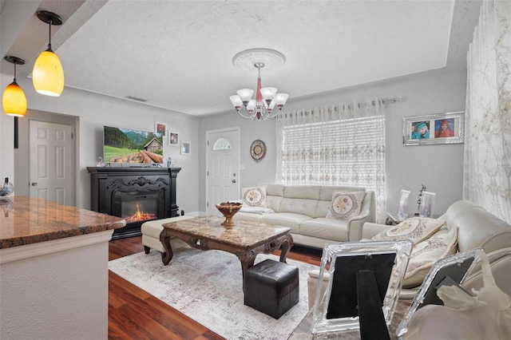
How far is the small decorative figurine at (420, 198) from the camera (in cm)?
327.0
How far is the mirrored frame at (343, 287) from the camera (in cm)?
68.3
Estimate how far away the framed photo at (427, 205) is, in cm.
293.8
